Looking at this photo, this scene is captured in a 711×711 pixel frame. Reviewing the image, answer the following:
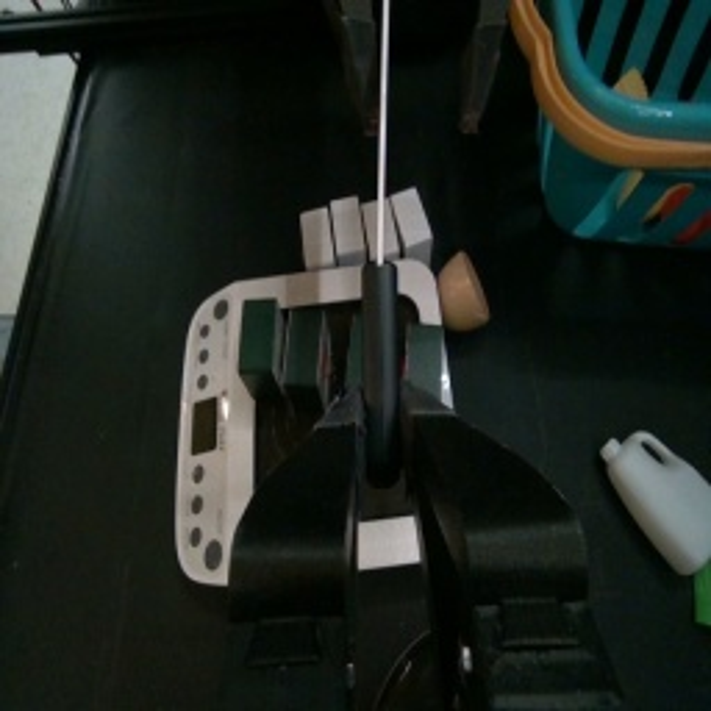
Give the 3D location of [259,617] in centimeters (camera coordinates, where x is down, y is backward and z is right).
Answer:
(3.3, -7.2, -1.6)

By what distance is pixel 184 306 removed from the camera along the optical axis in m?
0.351

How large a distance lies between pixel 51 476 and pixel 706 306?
19.43 inches

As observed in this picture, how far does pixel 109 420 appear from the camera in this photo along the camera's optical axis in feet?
1.057

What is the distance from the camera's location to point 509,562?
0.072 m

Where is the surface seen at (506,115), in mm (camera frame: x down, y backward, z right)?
(-169, -404, 142)

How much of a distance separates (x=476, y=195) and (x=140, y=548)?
1.082ft

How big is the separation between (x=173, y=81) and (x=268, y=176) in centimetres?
15.1

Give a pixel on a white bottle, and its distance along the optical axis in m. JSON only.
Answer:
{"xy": [662, 498], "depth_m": 0.266}

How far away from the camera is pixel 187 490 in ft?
0.938

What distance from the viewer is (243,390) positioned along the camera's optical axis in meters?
0.300

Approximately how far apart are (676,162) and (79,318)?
0.424m

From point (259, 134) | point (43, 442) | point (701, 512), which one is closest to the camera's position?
point (701, 512)

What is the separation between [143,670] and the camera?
0.871 ft

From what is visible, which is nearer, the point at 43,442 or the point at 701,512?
the point at 701,512

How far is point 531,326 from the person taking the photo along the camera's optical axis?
1.078 feet

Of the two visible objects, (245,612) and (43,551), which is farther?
(43,551)

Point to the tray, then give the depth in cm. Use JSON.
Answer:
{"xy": [240, 420], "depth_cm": 29.3}

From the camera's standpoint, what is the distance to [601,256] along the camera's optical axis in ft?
1.135
